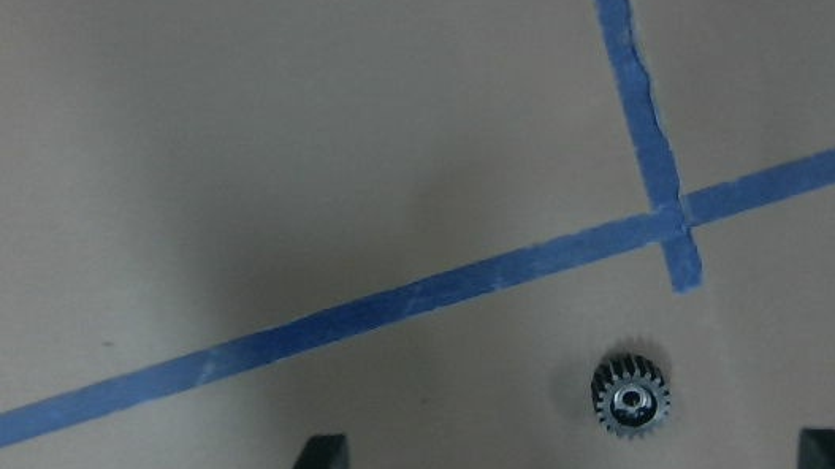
[request] How much jaw opening does the gear seen at (628,384) require? No need to be exact.
[reply] 0.02m
